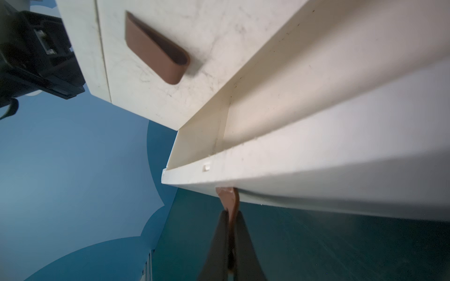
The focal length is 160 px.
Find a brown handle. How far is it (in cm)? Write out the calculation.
Pixel: (160, 53)
Opposite edges: (143, 61), (161, 34)
Size in pixels = sqrt((161 - 143)^2 + (61 - 34)^2) = 32 px
Physical size: about 1.7 cm
Distance from the camera = focal length * physical size / size in pixels = 160 * 1.7 / 32 = 8.5 cm
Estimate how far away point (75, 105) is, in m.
0.532
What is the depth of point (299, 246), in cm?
17.5
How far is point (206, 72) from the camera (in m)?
0.102
